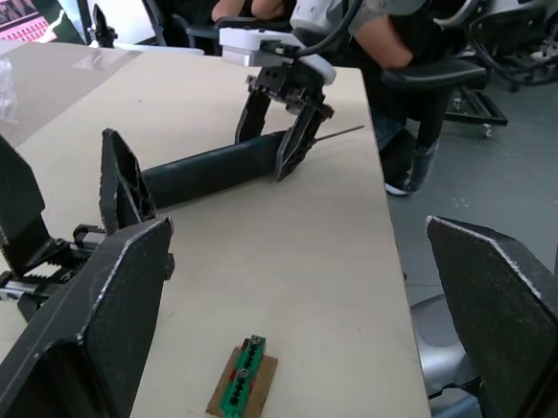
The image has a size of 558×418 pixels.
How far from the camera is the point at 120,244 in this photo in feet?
0.25

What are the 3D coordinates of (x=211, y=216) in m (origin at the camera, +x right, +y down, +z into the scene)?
(-0.059, 0.006, 0.332)

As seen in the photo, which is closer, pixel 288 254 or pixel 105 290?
pixel 105 290

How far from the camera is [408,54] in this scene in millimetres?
935

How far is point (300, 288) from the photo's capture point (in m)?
0.27

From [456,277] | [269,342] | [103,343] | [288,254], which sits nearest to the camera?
[103,343]

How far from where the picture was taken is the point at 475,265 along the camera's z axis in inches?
3.15

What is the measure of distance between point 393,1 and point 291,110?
128 mm

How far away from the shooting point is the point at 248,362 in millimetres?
212

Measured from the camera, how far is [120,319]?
0.07 meters

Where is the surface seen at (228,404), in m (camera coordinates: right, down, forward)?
(-0.026, 0.099, 0.191)

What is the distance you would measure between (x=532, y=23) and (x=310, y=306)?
12.04 inches

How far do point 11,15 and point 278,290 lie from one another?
41.77 inches

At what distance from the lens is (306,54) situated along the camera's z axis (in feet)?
1.03

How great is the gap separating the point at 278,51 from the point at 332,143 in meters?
0.16

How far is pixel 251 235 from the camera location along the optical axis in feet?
1.03

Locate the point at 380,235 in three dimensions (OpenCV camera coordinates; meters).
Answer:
(0.085, 0.022, 0.320)

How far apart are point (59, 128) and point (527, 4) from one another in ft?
1.66

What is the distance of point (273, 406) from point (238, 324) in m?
0.06

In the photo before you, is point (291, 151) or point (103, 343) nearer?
point (103, 343)

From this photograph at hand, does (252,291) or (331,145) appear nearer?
(252,291)

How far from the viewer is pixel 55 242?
200 millimetres

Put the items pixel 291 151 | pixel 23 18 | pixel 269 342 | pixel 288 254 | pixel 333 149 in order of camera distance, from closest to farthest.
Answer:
pixel 269 342 → pixel 288 254 → pixel 291 151 → pixel 333 149 → pixel 23 18
